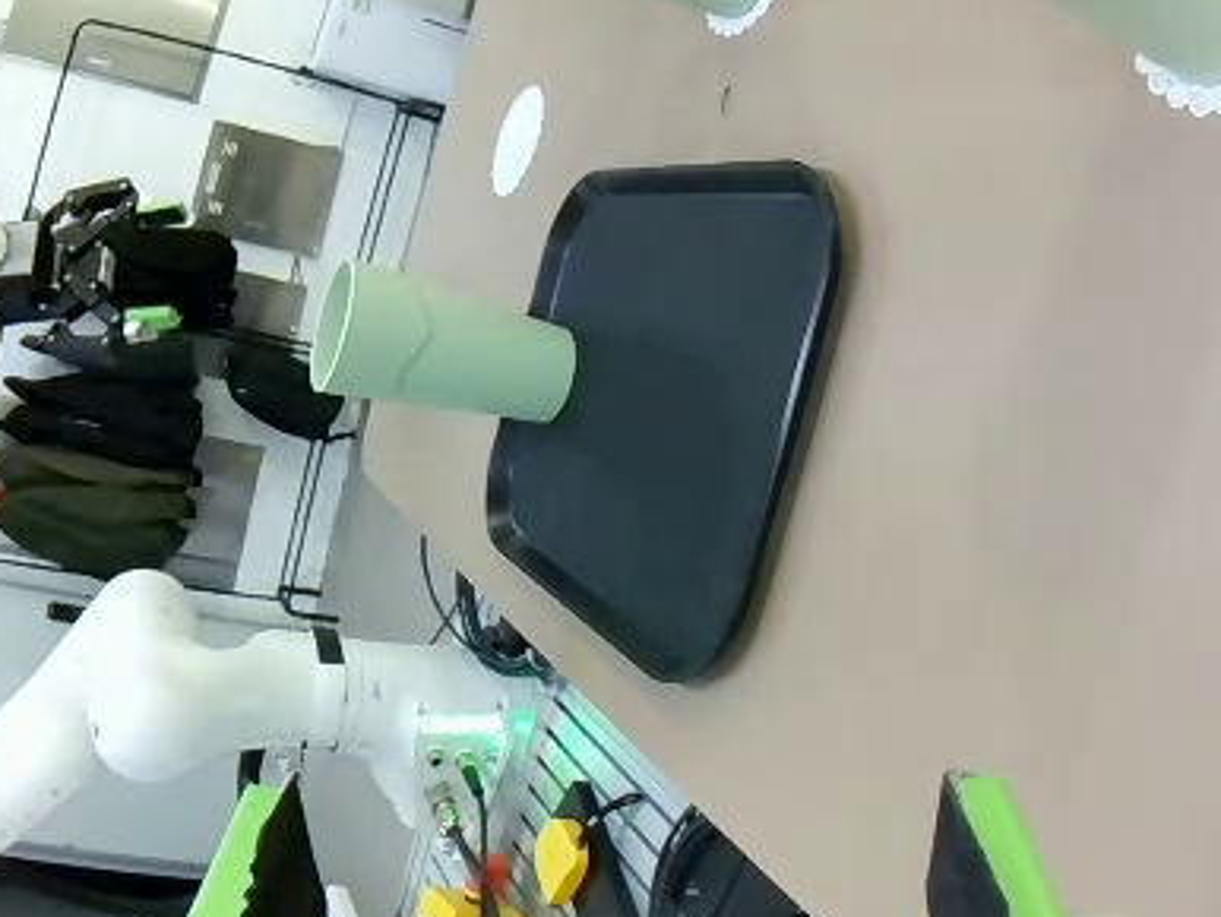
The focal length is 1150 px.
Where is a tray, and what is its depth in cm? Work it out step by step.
Pixel: (691, 276)
Edges: (599, 634), (718, 165)
Size in the image = √((718 - 599)² + (634 - 165)²) = 484 px
True size ≈ 26.6 cm
Depth = focal length × true size / size in the image = 1150 × 26.6 / 484 = 63.2 cm
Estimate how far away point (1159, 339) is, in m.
0.35
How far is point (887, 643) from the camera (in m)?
0.44
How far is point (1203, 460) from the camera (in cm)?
32.6
